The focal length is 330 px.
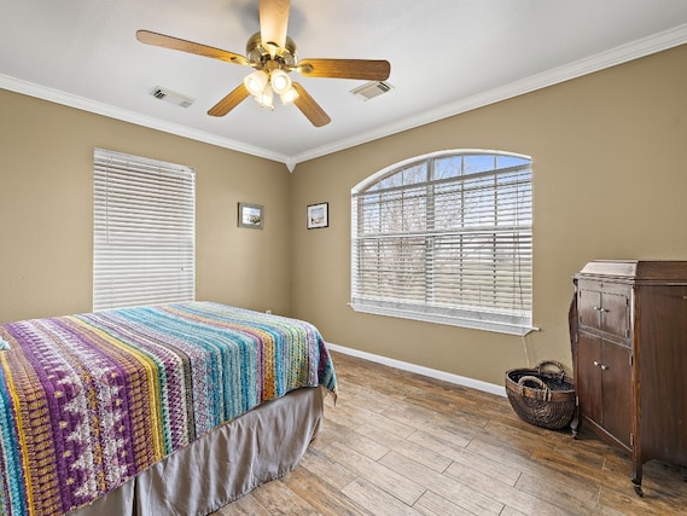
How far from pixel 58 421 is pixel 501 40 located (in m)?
3.01

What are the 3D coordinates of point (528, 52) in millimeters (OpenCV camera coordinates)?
(1282, -1428, 2326)

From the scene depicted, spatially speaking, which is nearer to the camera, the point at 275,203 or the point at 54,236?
the point at 54,236

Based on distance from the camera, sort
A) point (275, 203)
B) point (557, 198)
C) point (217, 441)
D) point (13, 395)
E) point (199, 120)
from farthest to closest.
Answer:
point (275, 203)
point (199, 120)
point (557, 198)
point (217, 441)
point (13, 395)

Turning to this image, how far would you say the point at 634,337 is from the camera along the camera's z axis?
5.74 ft

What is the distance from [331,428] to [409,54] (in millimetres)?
2673

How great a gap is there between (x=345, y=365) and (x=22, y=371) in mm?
2823

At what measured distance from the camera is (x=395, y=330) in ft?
11.8

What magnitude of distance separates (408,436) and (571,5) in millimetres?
2762

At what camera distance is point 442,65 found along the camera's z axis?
246cm

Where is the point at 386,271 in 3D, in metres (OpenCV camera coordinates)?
(0.48, 0.15, 3.73)

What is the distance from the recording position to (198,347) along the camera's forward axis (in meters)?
1.58

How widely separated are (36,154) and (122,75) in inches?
40.0

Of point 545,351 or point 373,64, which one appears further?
point 545,351

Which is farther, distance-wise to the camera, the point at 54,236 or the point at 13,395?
the point at 54,236

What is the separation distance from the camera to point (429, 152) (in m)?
3.33

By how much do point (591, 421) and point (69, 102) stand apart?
4658mm

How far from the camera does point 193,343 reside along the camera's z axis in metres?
1.64

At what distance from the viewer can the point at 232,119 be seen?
3361 mm

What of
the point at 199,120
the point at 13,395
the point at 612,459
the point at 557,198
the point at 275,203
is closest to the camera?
the point at 13,395

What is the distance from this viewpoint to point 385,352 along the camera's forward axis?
3.69 m

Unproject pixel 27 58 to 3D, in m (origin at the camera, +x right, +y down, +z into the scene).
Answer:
(-2.25, -1.42, 2.29)

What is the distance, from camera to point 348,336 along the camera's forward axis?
4.06 meters
